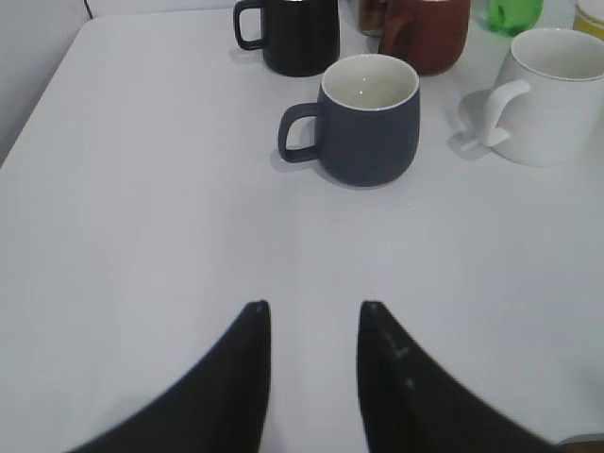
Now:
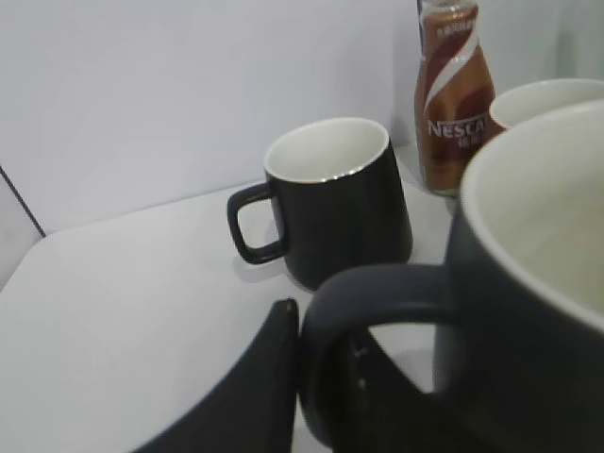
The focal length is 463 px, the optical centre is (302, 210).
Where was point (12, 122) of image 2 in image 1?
out of view
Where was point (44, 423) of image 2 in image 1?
[121, 112]
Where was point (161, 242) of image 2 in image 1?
[180, 35]
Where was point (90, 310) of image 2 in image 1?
[137, 66]
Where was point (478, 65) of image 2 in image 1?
out of view
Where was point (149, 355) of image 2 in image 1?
[179, 90]
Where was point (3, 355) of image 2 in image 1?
[84, 81]
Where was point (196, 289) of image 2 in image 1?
[206, 64]
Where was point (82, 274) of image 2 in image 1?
[127, 46]
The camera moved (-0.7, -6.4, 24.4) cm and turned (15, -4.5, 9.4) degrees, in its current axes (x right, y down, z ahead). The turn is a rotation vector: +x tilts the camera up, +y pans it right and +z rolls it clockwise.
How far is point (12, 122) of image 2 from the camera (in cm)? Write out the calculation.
Match in image 1: out of view, so can't triangulate
Estimated depth ≈ 39.9 cm
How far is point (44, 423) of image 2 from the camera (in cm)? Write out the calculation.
Match in image 1: (121, 112)
Lens distortion: small
Without the rotation = (121, 112) rotated by (-15, 4.5, -9.4) degrees = (161, 262)
Shift in y = 262 − 423 = -161 px
Pixels from centre = 262 − 210 = 52 px
Depth = (focal length × move down − pixels from centre × move ahead) ÷ shift = (463 × (-6.4) − 52 × 24.4) ÷ (-161) = (-2963.2 − 1268.8) ÷ (-161) = -4232 ÷ (-161) = 26.3 cm
